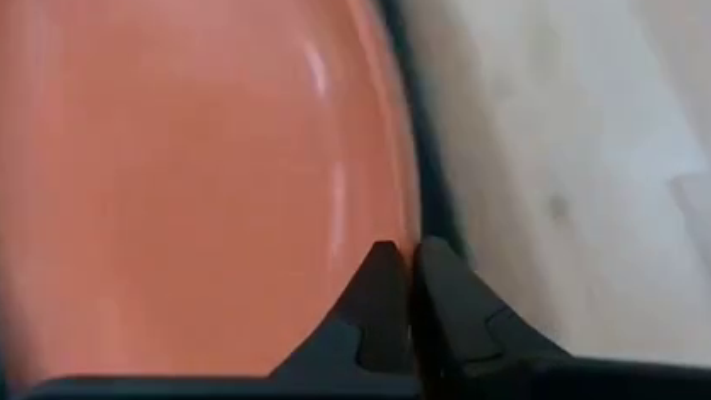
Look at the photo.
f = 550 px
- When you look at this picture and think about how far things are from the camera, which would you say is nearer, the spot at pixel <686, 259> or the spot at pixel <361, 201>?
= spot at pixel <361, 201>
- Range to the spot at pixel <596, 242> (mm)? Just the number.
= 294
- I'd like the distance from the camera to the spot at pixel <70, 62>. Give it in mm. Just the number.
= 191
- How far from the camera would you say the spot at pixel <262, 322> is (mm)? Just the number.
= 157
